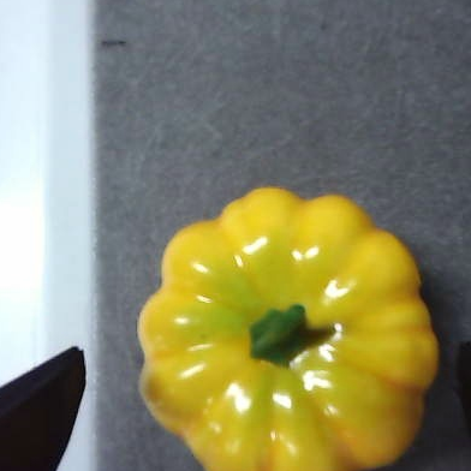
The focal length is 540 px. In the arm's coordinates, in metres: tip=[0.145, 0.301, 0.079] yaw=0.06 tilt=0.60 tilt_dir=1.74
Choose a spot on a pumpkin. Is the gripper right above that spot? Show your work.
Pumpkin: pixel (287, 409)
Going straight down, the gripper lands at: (275, 364)
Offset right in the picture ≈ 0.003 m
Offset up in the picture ≈ -0.009 m
Picture right, in the arm's axes = (cos(yaw), sin(yaw)) = (cos(0.06), sin(0.06)) = (0.998, 0.060)
Picture up, in the arm's axes = (-sin(yaw), cos(yaw)) = (-0.060, 0.998)
Move = offset right × picture right + offset up × picture up = 0.003 × (0.998, 0.060) + (-0.009) × (-0.060, 0.998) = (0.004, -0.009) m
Target = tip + move = (0.145, 0.301) + (0.004, -0.009) = (0.149, 0.292) m
Length of the move = √(0.004² + (-0.009)²) = 0.010 m
Lined up (within 0.02 m)? 0.010 < 0.02, so yes
